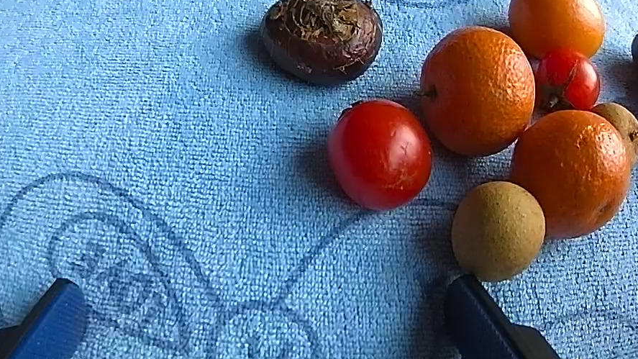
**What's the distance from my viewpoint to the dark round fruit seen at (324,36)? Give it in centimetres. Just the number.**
14.1

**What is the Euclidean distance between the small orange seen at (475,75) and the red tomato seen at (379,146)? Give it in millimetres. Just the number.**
36

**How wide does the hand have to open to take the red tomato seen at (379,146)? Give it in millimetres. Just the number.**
27

